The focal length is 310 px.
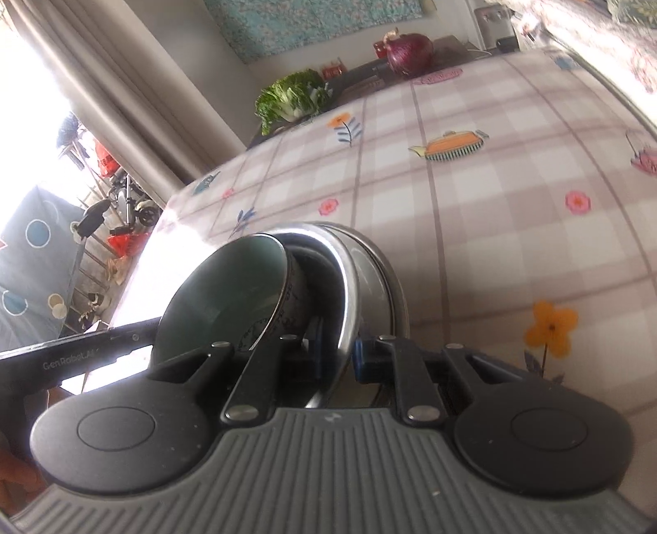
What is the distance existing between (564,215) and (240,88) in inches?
79.95

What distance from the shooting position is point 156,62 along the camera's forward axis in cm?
121.0

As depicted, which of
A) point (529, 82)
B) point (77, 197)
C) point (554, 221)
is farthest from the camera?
point (77, 197)

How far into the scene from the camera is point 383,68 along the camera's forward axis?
584mm

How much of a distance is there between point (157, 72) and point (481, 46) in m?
1.853

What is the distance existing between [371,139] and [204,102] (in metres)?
1.535

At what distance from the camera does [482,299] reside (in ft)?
0.559

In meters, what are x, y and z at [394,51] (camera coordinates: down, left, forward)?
(-0.390, -0.120, 0.451)

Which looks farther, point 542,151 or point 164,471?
point 542,151

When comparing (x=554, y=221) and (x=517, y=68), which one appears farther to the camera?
(x=517, y=68)

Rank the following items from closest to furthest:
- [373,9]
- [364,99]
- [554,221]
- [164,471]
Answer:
[164,471] → [554,221] → [364,99] → [373,9]

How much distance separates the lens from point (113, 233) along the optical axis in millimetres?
1505

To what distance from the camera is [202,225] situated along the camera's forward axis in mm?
428

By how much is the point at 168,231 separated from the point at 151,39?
1436 millimetres

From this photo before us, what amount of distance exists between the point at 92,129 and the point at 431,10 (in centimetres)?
204.6

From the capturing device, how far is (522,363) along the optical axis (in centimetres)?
13.7

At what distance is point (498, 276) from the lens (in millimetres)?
172

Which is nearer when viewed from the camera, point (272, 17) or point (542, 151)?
point (542, 151)

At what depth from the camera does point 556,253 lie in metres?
0.156

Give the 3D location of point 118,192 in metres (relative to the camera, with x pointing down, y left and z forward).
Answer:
(-0.505, 1.487, 1.763)

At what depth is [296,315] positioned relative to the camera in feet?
0.462

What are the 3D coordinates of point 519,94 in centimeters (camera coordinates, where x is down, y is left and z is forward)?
(-18.6, -21.0, 24.9)

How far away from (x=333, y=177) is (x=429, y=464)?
0.310 m
